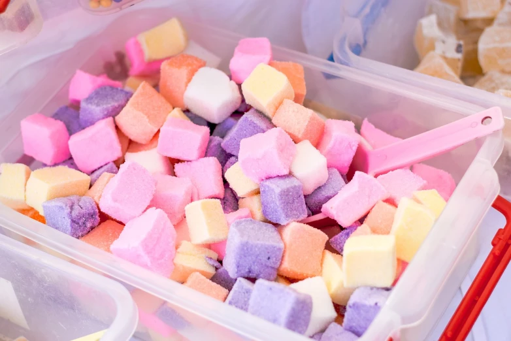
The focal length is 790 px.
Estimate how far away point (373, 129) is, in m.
0.433
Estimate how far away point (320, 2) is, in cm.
47.6
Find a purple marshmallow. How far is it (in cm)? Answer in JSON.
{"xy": [281, 305], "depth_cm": 33.3}
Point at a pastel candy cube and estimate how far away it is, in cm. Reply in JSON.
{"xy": [355, 199], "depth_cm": 37.7}
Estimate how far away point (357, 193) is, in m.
0.376
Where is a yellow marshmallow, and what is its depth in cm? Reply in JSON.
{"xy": [55, 185], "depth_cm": 39.0}
